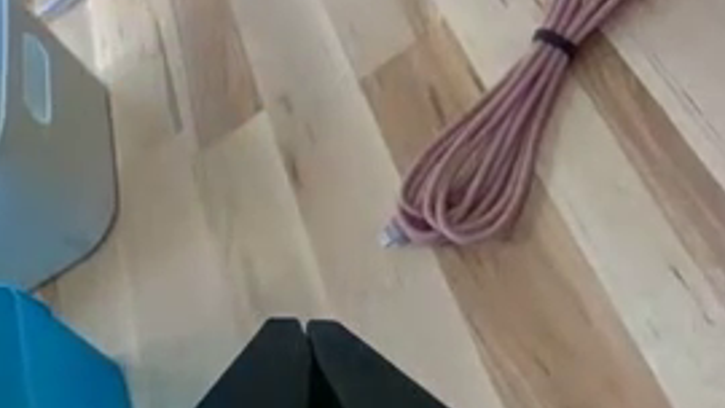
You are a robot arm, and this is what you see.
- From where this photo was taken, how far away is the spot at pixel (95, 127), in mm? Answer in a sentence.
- The distance between the lens and the spot at pixel (95, 127) is 438 millimeters.
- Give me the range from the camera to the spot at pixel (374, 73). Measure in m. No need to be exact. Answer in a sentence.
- The distance from the camera to the spot at pixel (374, 73) is 0.38 meters.
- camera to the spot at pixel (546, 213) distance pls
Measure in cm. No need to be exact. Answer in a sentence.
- The spot at pixel (546, 213) has a depth from the camera of 31 centimeters.
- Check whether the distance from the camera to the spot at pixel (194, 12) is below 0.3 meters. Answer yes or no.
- No.
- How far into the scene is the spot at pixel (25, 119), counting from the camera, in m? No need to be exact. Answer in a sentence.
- In this image, the depth of the spot at pixel (25, 119) is roughly 0.38 meters.
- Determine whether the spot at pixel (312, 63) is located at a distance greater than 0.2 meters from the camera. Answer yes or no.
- Yes.
